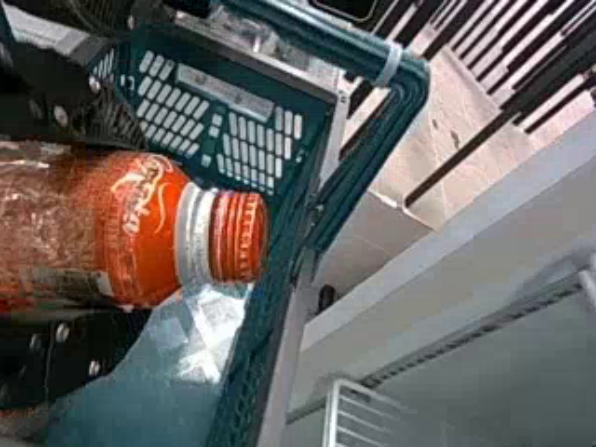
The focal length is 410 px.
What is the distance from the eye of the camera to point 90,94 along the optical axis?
0.15 m

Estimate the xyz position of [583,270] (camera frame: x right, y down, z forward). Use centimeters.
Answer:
(18.9, 3.2, 27.6)

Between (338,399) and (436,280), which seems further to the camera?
(338,399)

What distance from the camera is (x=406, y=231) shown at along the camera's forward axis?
1.33 meters

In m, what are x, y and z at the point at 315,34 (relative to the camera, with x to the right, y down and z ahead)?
(0.007, -0.072, 0.154)

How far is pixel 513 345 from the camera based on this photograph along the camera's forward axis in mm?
384

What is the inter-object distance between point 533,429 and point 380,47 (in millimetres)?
533

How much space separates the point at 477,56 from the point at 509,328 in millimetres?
3556

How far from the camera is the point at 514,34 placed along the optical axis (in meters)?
3.14

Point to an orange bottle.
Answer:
(64,230)

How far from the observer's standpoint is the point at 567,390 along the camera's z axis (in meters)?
0.43

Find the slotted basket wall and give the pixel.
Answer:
(216, 116)

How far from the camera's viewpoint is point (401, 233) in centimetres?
133.9

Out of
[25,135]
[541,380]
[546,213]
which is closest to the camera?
[25,135]

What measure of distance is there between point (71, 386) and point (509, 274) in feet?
1.01

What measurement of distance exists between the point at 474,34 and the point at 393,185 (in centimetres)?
270.8

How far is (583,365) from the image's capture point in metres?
0.39

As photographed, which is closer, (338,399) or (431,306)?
(431,306)

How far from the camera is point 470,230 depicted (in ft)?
1.02
